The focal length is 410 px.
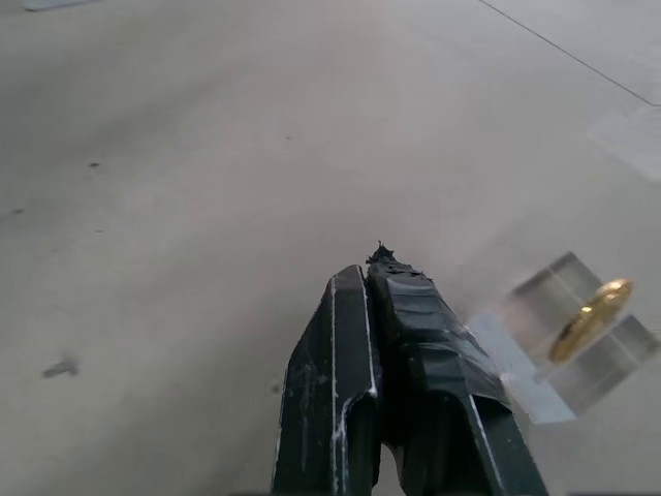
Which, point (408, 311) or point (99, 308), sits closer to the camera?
point (408, 311)

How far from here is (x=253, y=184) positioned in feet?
0.426

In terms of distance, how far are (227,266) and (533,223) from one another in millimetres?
95

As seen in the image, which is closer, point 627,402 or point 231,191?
point 627,402

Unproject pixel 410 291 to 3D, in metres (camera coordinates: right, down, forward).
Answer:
(0.016, 0.008, 0.077)

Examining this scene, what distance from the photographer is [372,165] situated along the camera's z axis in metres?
0.136

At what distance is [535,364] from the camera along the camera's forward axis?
104mm

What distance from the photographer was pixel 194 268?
0.114m

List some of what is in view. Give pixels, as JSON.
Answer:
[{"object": "small clear holder", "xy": [547, 303]}]

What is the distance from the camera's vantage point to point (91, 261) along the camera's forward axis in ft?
0.373

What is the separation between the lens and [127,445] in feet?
0.298

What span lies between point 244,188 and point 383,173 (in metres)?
0.046

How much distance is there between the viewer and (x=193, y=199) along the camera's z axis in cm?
12.6

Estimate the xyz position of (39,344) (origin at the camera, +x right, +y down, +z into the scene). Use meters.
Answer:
(-0.072, 0.024, 0.101)

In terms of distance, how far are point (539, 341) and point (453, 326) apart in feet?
0.174

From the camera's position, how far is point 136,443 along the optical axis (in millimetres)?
91

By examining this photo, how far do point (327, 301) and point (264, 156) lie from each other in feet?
0.248

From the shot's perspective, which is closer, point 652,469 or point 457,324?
point 457,324
